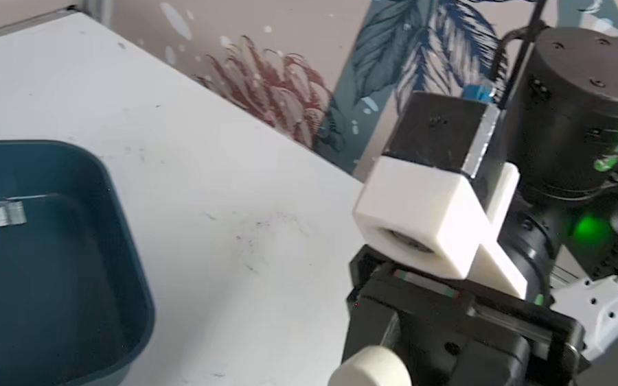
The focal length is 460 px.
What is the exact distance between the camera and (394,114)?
72.0cm

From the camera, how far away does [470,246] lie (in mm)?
135

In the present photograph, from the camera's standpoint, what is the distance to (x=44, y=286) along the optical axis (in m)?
0.452

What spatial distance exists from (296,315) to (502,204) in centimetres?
40.7

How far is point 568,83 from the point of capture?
0.178 metres

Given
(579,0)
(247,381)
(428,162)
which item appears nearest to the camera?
(428,162)

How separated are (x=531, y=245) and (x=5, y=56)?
68.5 cm

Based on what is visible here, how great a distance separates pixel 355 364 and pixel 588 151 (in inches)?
5.27

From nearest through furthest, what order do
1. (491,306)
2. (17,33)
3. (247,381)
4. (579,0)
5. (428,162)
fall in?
(428,162)
(491,306)
(247,381)
(579,0)
(17,33)

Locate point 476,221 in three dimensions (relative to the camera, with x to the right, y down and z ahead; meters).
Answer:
(0.051, 0.008, 0.134)

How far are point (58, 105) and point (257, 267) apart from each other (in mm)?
319

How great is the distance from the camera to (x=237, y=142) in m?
0.699

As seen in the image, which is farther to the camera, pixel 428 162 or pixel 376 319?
pixel 376 319

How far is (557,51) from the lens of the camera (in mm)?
193

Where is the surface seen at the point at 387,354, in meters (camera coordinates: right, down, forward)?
(0.025, 0.046, 0.140)

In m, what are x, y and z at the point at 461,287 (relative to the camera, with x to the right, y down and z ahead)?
(0.064, 0.037, 0.186)

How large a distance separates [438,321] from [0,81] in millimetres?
633

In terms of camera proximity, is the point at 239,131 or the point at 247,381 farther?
the point at 239,131

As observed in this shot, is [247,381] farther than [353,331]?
Yes

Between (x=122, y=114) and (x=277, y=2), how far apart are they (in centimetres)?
26.4

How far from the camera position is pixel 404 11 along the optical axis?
0.628m

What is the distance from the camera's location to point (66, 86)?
2.139 ft

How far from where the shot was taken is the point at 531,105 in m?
0.197
